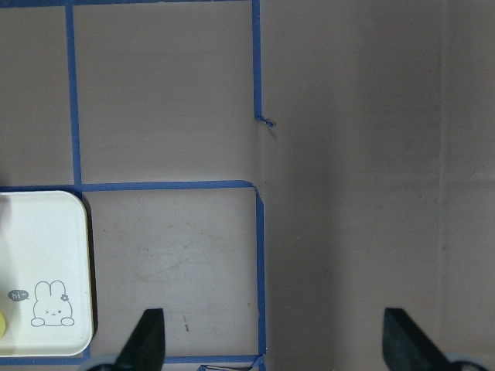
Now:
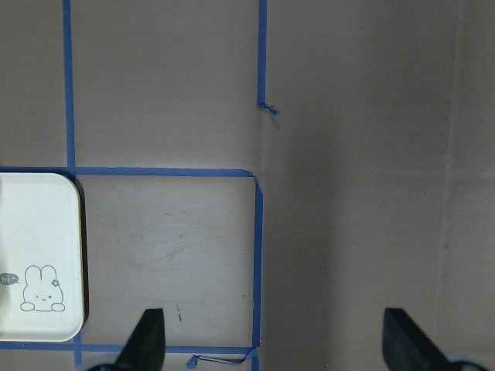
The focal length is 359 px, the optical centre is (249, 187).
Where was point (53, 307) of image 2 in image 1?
[63, 321]
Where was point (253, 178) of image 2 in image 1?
[253, 189]
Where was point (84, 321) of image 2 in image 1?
[93, 334]
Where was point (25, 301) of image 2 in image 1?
[35, 317]
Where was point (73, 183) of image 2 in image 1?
[80, 200]
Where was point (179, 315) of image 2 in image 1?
[186, 325]
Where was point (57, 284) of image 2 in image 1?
[66, 299]
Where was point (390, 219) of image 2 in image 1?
[388, 223]
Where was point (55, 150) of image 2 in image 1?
[61, 168]
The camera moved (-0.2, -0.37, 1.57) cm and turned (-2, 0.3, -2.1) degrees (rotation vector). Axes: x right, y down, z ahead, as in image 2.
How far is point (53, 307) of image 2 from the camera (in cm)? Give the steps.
Match in image 1: (63, 321)
Lens distortion: small
Corrected for the turn = (63, 321) rotated by (2, -0.3, 2.1) degrees = (58, 300)
Disparity in y = 300 - 307 = -7 px, too small to triangulate
Depth by eye ≈ 47.7 cm
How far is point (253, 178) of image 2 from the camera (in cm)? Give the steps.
Match in image 1: (253, 189)
Lens distortion: small
Corrected for the turn = (253, 189) rotated by (2, -0.3, 2.1) degrees = (251, 177)
Disparity in x = 251 - 253 = -2 px, too small to triangulate
Depth by eye ≈ 46.0 cm
